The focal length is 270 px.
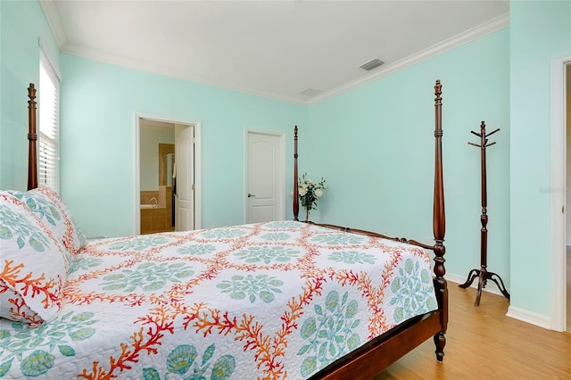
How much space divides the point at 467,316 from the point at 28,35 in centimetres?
405

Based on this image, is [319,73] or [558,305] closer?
[558,305]

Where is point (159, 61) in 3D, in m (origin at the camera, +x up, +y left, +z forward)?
(1.62, 1.59, 3.40)

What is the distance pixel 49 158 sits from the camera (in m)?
2.75

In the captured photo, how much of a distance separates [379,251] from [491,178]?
1.97 metres

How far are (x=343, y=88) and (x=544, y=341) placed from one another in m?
3.68

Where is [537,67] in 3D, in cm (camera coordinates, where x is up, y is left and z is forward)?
(95, -195, 209)

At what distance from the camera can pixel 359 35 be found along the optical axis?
2832 mm

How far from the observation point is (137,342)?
77 cm

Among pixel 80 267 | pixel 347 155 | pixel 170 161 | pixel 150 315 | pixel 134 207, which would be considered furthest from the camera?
pixel 170 161

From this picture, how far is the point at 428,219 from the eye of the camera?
3.19m

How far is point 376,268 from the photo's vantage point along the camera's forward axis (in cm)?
136

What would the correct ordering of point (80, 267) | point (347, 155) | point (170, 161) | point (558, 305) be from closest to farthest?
point (80, 267)
point (558, 305)
point (347, 155)
point (170, 161)

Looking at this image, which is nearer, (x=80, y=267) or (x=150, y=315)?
(x=150, y=315)

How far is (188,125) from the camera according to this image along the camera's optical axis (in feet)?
13.1

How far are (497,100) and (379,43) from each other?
1.32 m

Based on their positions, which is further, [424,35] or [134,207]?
[134,207]

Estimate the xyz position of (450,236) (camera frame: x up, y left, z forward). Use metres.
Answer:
(-0.53, -1.85, 3.04)

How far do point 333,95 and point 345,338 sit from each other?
4007 millimetres

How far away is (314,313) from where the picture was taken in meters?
1.11

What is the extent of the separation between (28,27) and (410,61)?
3.69m

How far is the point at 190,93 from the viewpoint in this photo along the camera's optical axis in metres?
3.86

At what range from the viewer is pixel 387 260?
4.71 ft
